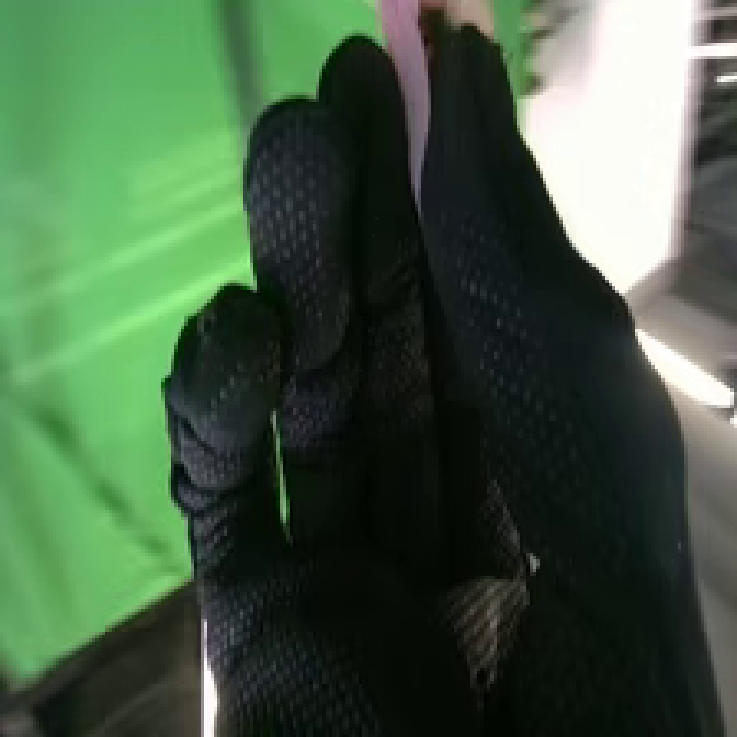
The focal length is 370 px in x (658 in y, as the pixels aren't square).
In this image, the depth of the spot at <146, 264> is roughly 102.3 cm.
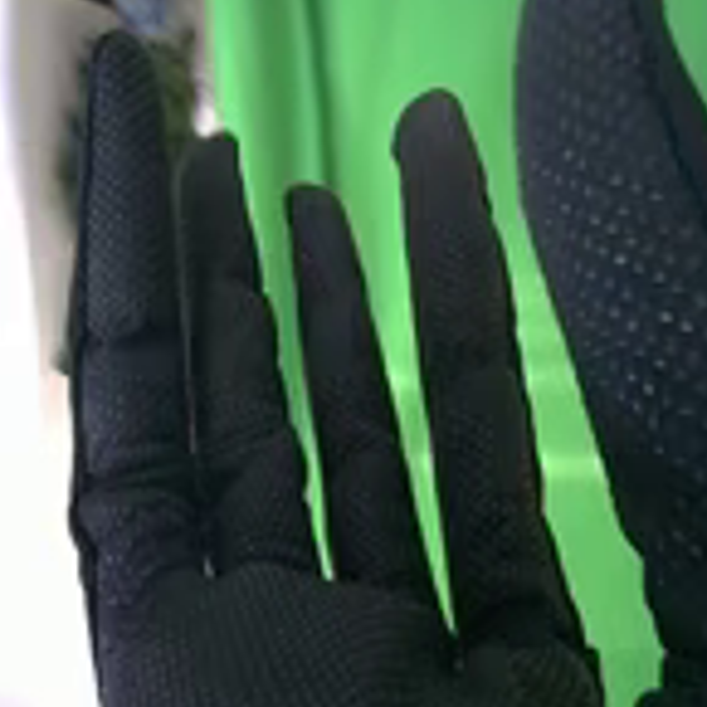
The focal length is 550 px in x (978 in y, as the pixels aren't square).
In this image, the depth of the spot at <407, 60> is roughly 117.3 cm.
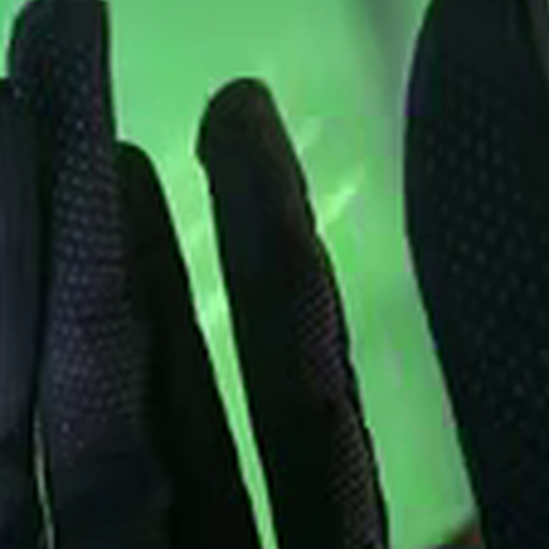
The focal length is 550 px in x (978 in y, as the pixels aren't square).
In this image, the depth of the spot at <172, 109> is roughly 113.9 cm.
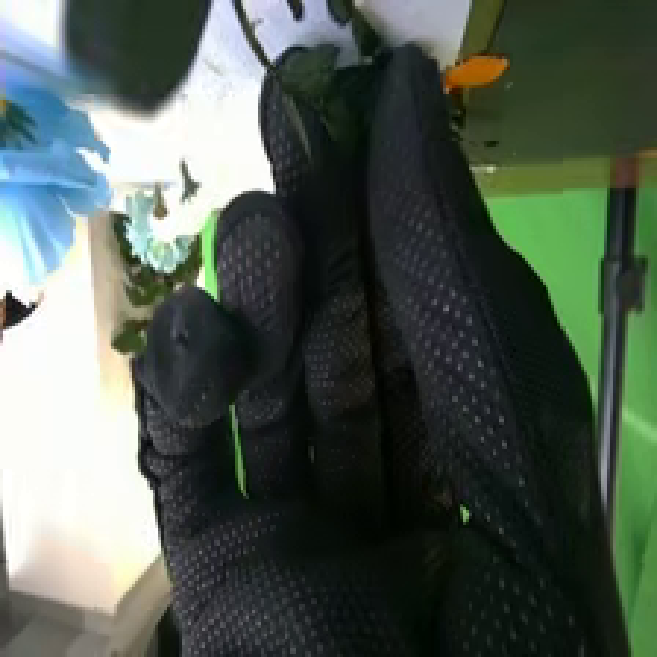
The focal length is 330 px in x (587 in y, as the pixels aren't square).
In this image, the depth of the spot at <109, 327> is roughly 259.5 cm.
